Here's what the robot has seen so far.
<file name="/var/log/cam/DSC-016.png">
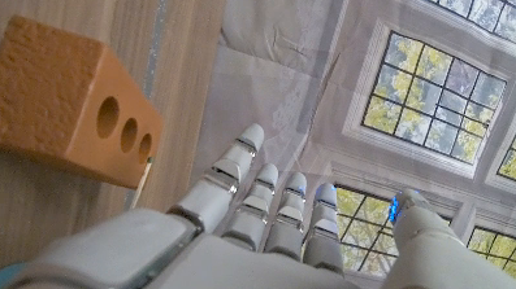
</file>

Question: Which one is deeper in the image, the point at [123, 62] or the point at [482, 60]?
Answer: point at [482, 60]

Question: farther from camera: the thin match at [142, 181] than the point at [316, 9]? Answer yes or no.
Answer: No

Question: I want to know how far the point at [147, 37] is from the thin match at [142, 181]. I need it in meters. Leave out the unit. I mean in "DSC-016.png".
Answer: 0.124

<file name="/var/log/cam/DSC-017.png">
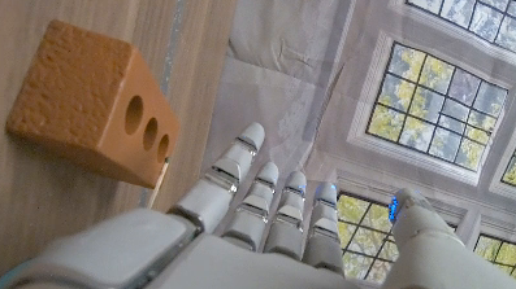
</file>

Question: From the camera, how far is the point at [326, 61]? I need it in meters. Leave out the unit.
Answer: 0.544

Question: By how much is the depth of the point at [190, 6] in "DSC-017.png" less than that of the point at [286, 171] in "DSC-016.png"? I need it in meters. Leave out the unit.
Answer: 0.207

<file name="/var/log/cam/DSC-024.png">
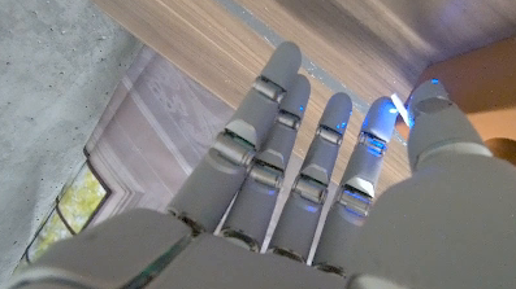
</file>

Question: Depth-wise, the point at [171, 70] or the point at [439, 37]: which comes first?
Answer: point at [439, 37]

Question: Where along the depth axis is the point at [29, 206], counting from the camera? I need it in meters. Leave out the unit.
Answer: 0.627

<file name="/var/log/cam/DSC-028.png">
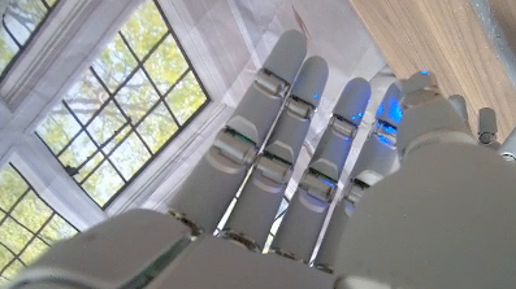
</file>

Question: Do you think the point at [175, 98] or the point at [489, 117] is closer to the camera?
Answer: point at [489, 117]

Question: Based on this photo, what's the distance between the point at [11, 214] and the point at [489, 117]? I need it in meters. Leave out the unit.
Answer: 0.753

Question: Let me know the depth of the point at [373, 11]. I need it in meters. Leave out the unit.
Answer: 0.439

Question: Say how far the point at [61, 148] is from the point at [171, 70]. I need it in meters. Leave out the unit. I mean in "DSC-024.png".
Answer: 0.287

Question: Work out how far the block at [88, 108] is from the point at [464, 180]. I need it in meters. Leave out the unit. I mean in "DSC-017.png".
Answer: 0.650

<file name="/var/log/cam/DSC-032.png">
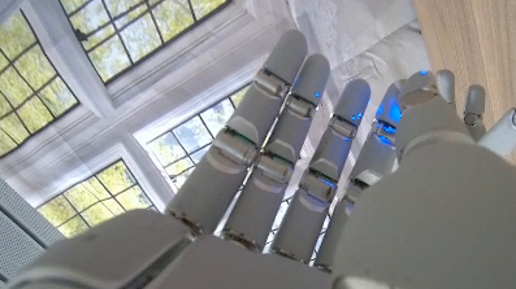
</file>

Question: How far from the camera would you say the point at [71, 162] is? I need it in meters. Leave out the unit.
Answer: 0.670

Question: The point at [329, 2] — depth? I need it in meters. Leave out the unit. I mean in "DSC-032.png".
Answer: 0.502

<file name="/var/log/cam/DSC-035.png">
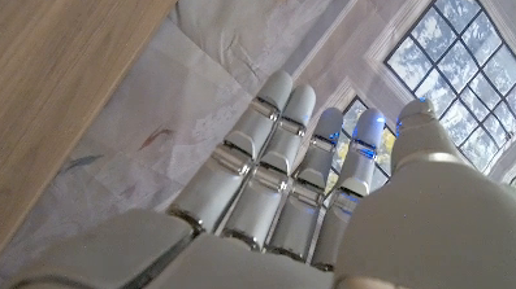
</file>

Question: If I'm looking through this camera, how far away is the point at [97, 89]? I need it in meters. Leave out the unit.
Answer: 0.450

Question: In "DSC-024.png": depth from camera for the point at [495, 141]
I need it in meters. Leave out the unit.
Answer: 0.119

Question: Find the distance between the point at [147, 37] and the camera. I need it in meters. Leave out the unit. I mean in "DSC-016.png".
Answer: 0.278

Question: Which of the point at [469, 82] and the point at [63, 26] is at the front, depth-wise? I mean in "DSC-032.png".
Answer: point at [469, 82]

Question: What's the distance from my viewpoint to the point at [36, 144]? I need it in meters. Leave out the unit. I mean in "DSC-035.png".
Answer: 0.410

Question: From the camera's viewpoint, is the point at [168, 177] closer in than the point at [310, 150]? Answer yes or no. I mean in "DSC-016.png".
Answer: Yes

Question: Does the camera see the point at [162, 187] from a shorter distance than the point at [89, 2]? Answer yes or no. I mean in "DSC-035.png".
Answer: No

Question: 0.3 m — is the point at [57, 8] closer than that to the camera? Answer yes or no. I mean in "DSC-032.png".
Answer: No

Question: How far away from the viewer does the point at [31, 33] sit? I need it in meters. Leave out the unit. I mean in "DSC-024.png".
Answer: 0.448

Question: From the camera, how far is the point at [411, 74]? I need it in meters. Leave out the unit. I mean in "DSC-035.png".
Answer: 0.458

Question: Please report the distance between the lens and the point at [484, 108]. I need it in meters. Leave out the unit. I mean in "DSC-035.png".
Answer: 0.460

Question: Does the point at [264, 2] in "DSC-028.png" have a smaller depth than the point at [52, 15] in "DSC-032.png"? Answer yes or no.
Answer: Yes

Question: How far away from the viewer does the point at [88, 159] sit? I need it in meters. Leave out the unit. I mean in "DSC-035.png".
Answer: 0.497

